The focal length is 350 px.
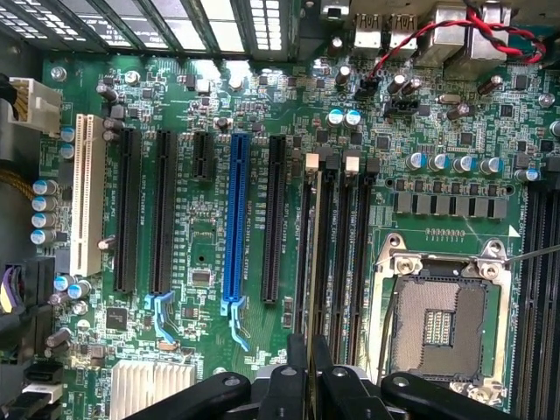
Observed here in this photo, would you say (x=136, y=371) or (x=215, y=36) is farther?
(x=136, y=371)

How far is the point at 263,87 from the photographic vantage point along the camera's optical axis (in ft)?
0.631

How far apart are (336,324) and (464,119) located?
0.441 feet

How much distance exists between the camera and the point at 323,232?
0.192 meters

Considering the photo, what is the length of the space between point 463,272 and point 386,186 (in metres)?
0.065

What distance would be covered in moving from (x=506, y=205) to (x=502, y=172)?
0.019m

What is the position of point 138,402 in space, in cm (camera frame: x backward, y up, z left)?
(-19.1, -10.6, 7.9)

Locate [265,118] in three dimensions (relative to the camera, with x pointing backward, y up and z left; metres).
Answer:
(-0.193, 0.054, 0.008)

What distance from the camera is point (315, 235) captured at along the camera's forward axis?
19.2cm

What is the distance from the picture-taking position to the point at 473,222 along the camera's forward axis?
19.1 centimetres

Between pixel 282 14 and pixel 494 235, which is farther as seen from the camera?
pixel 494 235

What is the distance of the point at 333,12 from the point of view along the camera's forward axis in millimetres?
164

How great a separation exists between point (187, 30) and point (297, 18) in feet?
0.176

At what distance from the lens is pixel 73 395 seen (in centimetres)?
19.9

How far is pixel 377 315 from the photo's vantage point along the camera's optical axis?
0.193 m

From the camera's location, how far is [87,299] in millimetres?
197

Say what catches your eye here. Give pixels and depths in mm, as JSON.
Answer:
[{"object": "ram", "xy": [315, 255], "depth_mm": 193}, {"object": "CPU socket", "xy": [437, 324], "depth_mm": 192}]
